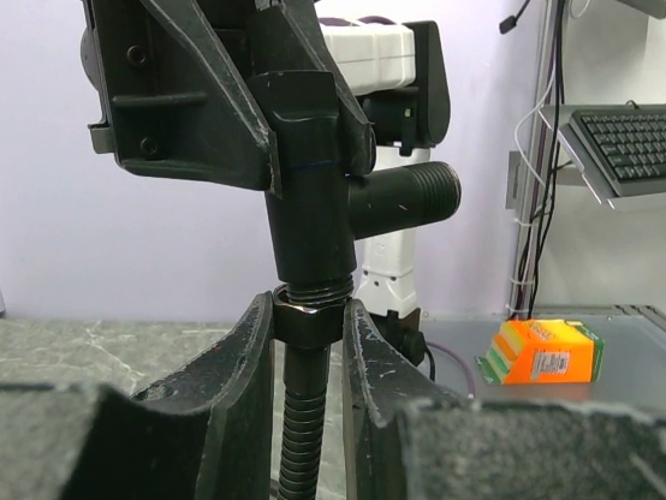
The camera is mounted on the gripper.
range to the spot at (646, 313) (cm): 89.6
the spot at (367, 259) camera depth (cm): 55.2
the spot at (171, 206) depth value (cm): 86.2
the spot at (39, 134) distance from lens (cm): 83.8
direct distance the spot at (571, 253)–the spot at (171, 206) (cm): 77.4
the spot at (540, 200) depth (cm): 79.2
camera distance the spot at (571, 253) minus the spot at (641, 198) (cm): 30.7
